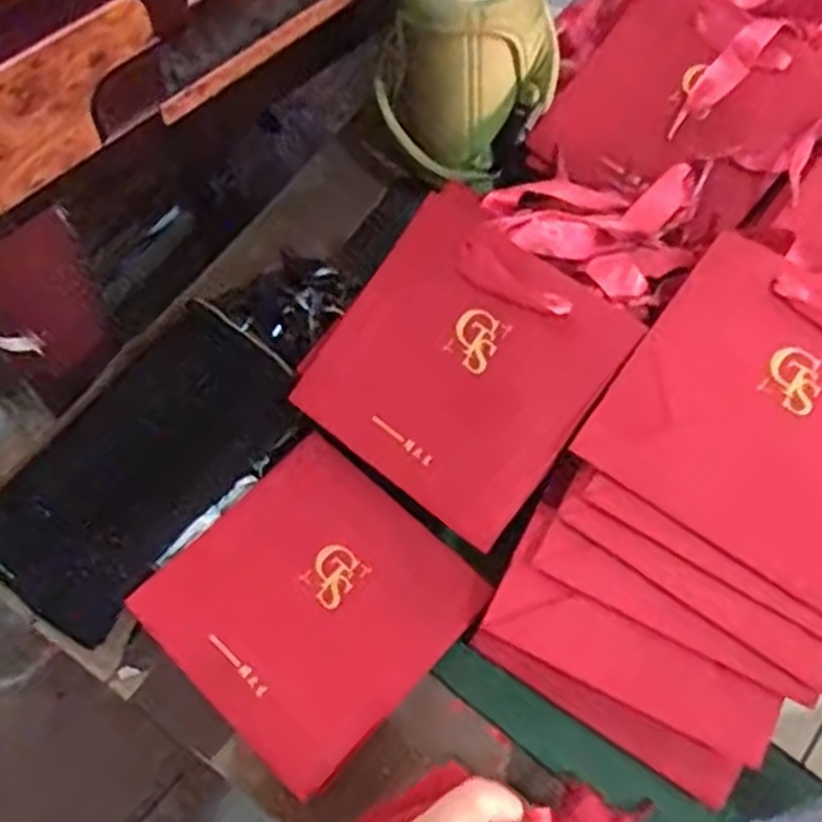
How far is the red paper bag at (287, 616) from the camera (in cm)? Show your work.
Edge pixels: (215, 709), (410, 514)
Physical size ≈ 14.5 cm
Size in the image = √((410 - 215)² + (709 - 514)²) = 276 px
Focal length ≈ 840 px
Depth = focal length · physical size / size in the image = 840 · 14.5 / 276 = 44.1 cm
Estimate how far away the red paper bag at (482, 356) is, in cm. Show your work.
Edge pixels: (543, 261), (380, 475)
Physical size ≈ 14.2 cm
Size in the image = √((543 - 380)² + (475 - 261)²) = 269 px
Depth = focal length · physical size / size in the image = 840 · 14.2 / 269 = 44.3 cm
